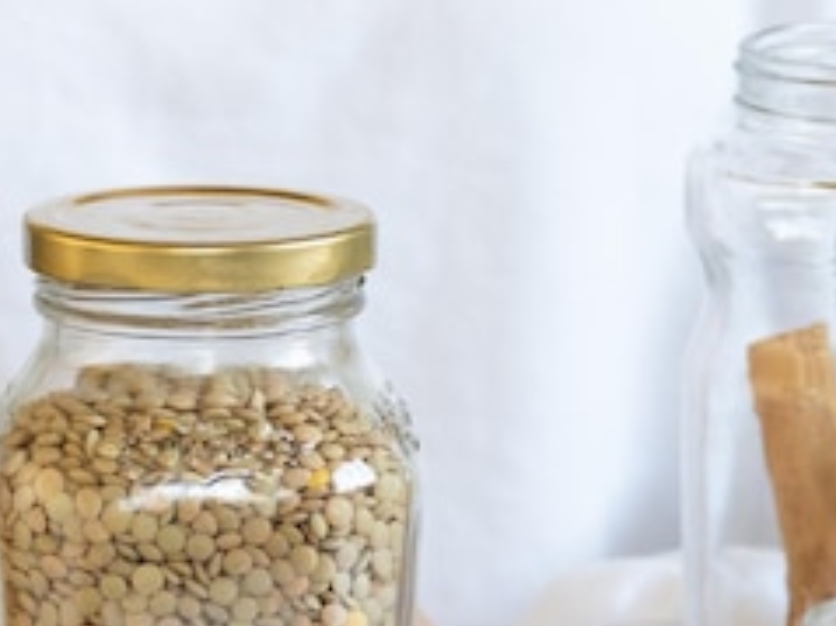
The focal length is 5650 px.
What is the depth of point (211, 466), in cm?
104.8
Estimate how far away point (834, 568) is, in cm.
114.8
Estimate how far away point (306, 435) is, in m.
1.057
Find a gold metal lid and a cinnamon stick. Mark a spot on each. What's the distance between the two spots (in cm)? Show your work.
Gold metal lid: pixel (201, 239), depth ≈ 105.4 cm
Cinnamon stick: pixel (809, 480), depth ≈ 115.2 cm
Gap in the image plane ≈ 13.2 cm
Depth gap = 115.2 − 105.4 = 9.8 cm
Total distance = √(gap in the image plane² + depth gap²) = √(13.2² + 9.8²) = 16.4 cm
